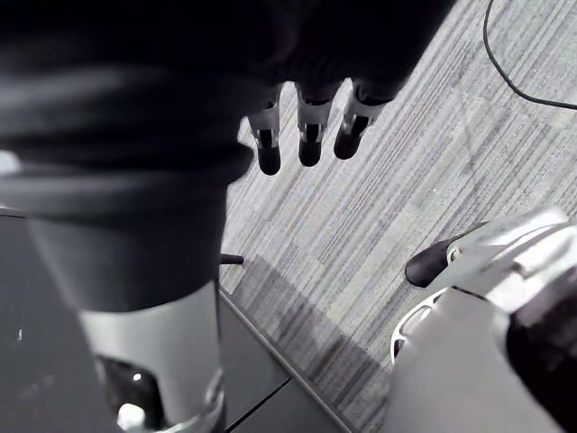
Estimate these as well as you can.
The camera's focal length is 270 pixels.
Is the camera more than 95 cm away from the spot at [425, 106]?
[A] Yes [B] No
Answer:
B
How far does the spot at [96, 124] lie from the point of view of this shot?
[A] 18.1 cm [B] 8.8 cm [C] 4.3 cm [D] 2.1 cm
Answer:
C
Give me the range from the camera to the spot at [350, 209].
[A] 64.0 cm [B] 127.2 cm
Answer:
A
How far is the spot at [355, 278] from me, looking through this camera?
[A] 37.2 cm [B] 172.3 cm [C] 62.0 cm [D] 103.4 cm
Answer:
C
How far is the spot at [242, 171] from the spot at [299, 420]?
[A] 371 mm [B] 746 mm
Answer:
A
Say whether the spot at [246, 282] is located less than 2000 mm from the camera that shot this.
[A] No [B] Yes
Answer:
B
